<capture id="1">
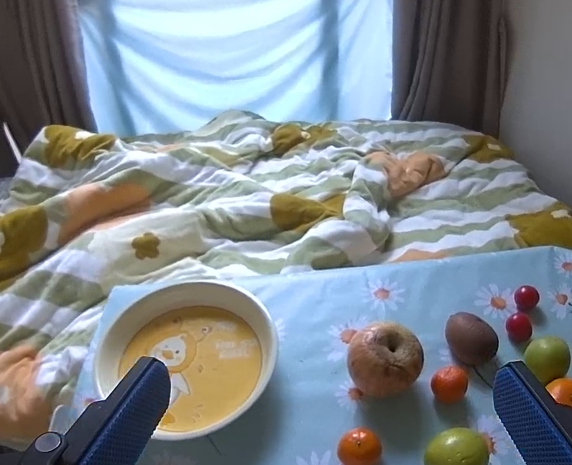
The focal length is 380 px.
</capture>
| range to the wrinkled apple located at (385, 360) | 30.6 centimetres. |
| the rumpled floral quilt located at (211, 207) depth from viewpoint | 91.3 centimetres. |
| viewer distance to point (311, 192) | 100.1 centimetres. |
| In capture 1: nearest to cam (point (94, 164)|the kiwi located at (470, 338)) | The kiwi located at (470, 338). |
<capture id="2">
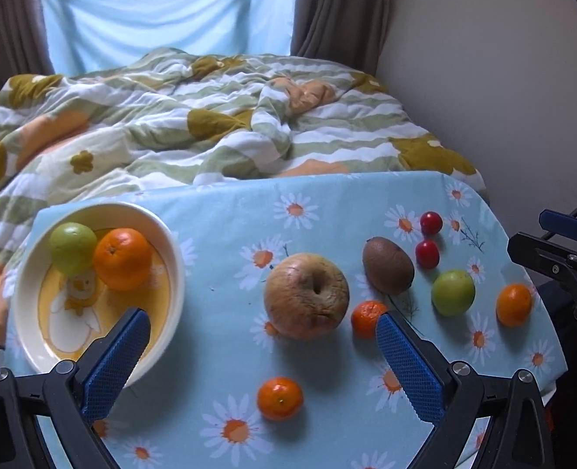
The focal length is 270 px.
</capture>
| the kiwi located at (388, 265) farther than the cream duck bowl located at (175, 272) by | 3.4 centimetres. |
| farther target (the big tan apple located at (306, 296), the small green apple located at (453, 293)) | The small green apple. |
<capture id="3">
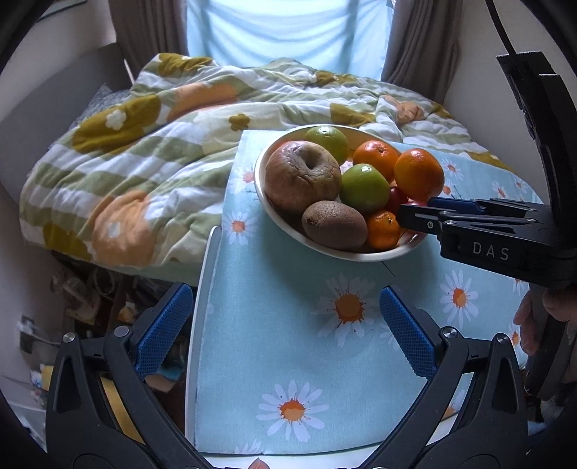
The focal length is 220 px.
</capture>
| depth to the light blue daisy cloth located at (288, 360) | 14.9 centimetres. |
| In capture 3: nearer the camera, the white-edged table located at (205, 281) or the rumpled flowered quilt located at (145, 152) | The white-edged table. |
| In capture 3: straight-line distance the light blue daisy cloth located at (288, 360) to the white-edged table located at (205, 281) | 8.9 centimetres. |
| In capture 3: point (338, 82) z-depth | 92.3 centimetres. |
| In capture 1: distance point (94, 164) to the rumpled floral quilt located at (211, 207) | 40.3 centimetres. |
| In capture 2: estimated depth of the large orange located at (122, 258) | 19.6 centimetres. |
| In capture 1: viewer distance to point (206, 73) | 149.4 centimetres. |
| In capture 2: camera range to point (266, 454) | 16.9 centimetres. |
